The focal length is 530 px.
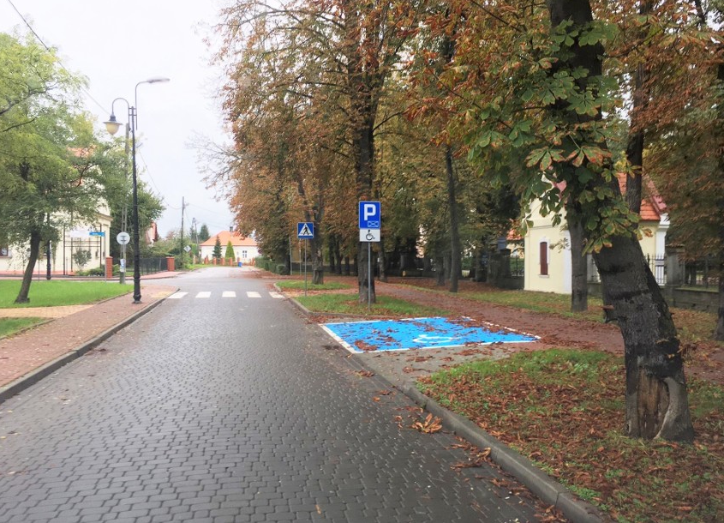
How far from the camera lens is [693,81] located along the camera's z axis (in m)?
8.70

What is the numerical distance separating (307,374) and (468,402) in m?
3.03

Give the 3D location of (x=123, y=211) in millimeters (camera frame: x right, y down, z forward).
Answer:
(-14597, -3071, 32478)

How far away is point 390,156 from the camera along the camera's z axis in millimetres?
23386

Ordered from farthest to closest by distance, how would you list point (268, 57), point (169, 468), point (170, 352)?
point (268, 57) > point (170, 352) > point (169, 468)

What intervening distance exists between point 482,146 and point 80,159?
18.0 meters

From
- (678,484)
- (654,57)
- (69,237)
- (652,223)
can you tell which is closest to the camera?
(678,484)

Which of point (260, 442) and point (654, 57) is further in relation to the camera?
point (654, 57)

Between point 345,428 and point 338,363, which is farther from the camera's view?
point 338,363

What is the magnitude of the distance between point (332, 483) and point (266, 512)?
2.17 ft

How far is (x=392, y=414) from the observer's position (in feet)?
20.5

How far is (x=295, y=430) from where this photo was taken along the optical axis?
5.53 meters

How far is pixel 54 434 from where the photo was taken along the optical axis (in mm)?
5387

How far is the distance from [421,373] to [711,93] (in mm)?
5676

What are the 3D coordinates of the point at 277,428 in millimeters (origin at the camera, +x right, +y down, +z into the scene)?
(-897, 1762, 5604)

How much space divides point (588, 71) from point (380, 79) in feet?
38.6

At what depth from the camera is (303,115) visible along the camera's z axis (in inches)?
625

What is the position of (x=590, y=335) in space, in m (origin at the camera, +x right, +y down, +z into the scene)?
(4.94, 1.60, 11.43)

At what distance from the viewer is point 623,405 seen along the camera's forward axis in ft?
18.1

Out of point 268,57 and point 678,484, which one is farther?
point 268,57

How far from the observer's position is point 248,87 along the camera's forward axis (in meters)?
15.0

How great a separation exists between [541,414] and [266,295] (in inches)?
823

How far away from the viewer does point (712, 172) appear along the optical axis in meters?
9.92
